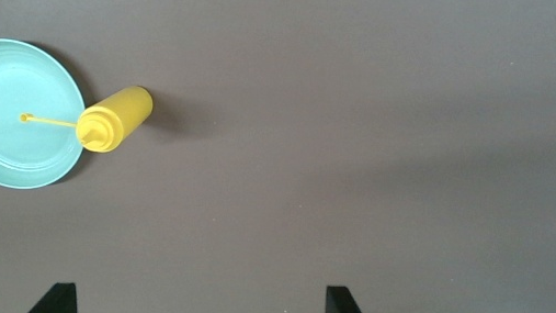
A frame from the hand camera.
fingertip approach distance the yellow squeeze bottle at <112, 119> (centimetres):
25.5
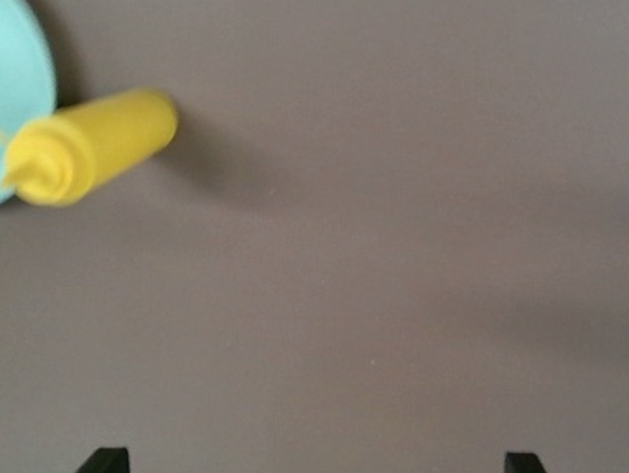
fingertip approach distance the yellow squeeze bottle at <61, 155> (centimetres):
17.3
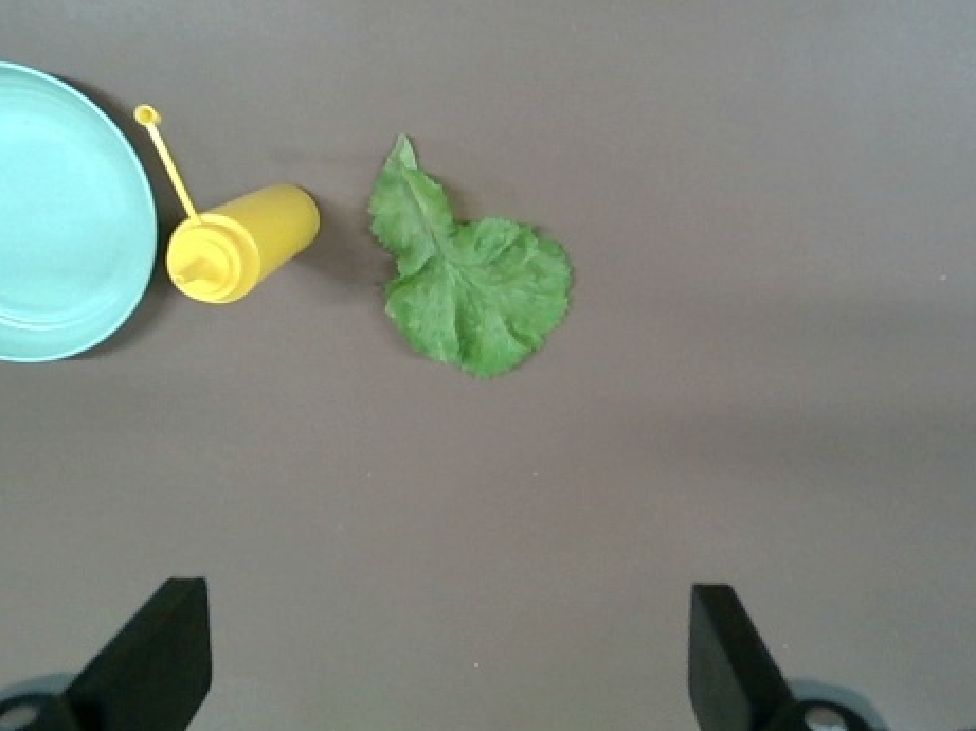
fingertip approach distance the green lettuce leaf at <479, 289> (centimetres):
39.5
